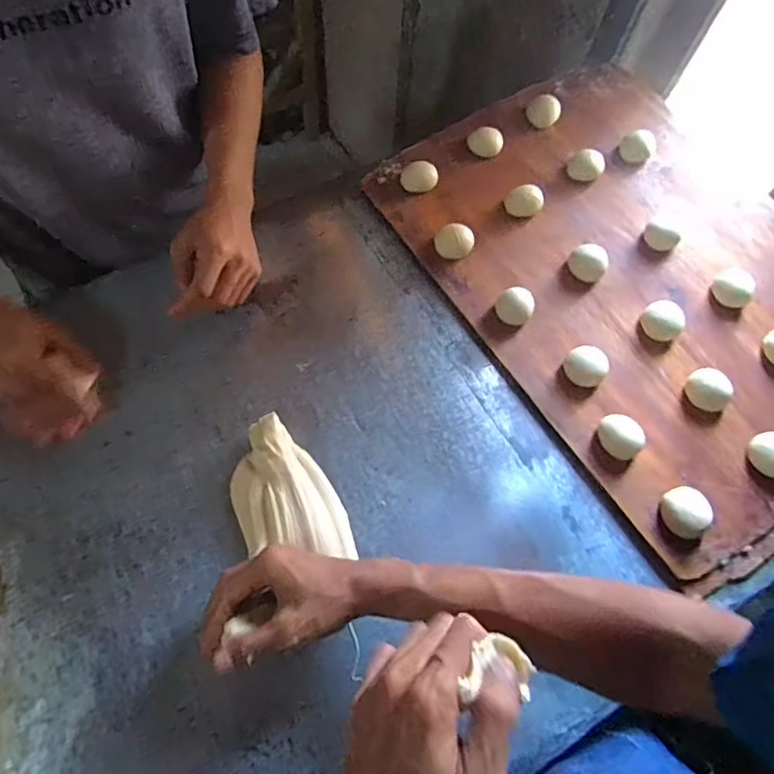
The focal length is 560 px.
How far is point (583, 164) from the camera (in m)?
0.683
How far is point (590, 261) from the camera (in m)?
0.631
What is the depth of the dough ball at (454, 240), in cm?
64.6
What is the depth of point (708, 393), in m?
0.569
